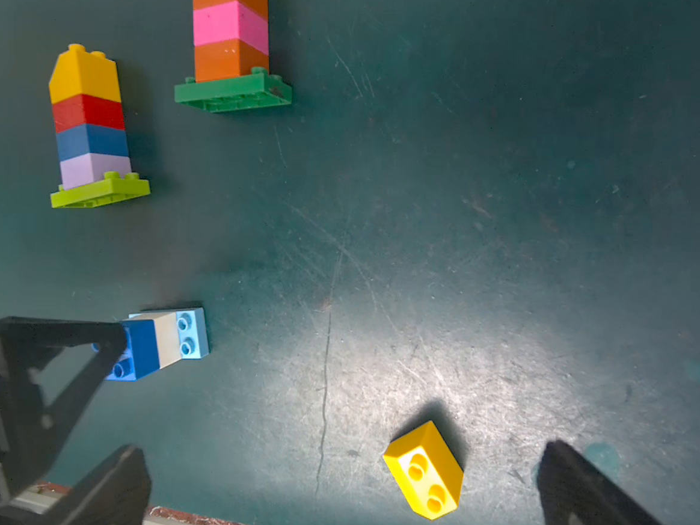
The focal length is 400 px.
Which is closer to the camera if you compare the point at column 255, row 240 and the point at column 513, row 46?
point at column 513, row 46

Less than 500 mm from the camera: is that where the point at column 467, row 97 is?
Yes.

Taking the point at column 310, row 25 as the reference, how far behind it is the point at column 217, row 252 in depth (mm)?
41

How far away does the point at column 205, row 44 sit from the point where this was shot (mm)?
227

